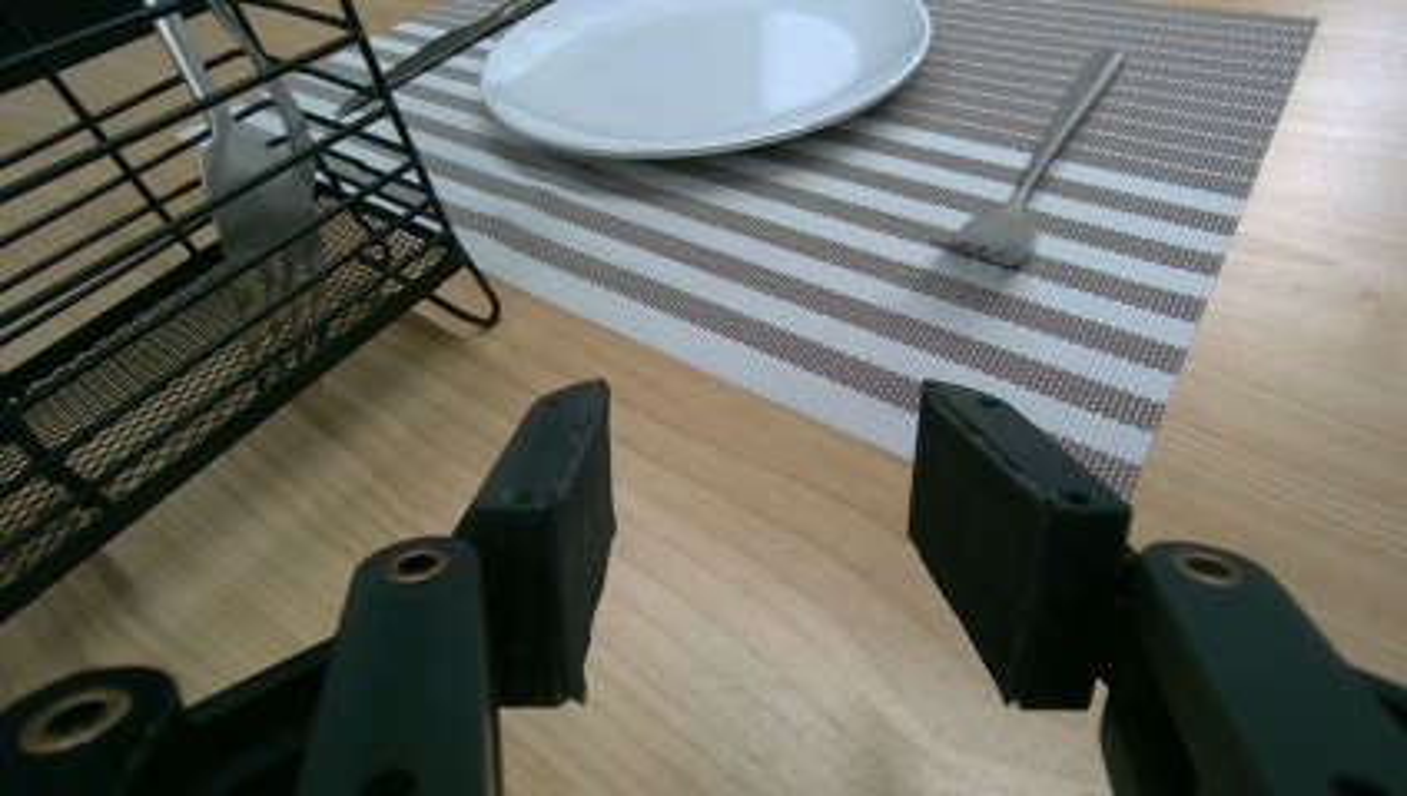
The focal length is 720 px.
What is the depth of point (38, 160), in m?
0.364
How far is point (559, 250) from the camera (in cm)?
25.7
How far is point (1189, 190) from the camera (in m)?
0.239
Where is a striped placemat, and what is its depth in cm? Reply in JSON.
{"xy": [748, 257], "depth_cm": 24.2}
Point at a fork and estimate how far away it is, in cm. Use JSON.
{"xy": [993, 240], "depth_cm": 22.9}
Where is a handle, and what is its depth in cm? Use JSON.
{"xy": [1096, 74], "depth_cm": 29.2}
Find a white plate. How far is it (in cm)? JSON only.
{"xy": [622, 77], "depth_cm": 33.5}
